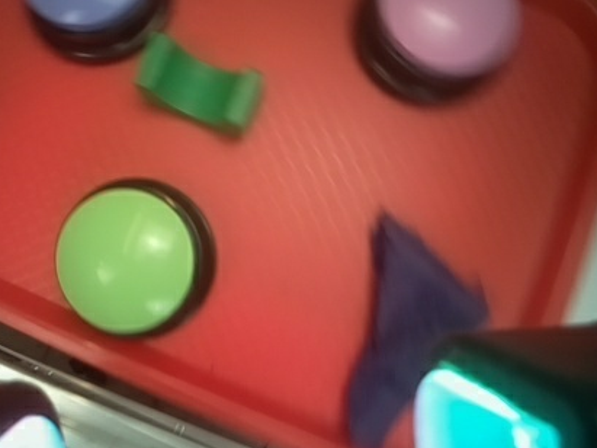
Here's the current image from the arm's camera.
* **the spot at x=488, y=154 camera range:** 28.0cm
* **the spot at x=51, y=170 distance to camera:** 25.7cm
* **distance the spot at x=205, y=285 to the spot at x=281, y=186:** 6.8cm
* **measured depth of the spot at x=416, y=169:** 27.5cm
* **the spot at x=310, y=159 depth value:** 27.0cm
* **the spot at x=448, y=258 observed depth:** 27.2cm
